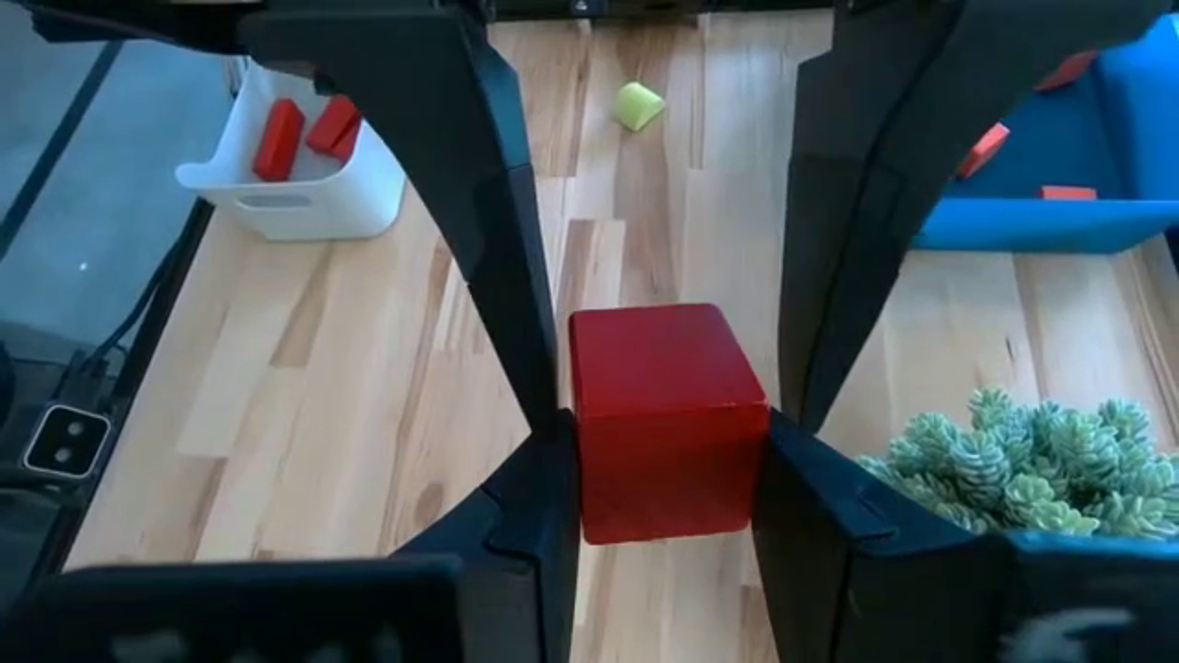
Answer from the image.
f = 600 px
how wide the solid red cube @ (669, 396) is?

approx. 3.0 cm

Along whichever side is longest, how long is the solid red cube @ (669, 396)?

approx. 4.2 cm

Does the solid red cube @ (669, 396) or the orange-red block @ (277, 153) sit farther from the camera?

the orange-red block

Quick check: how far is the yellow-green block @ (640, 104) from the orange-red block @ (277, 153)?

approx. 30.5 cm

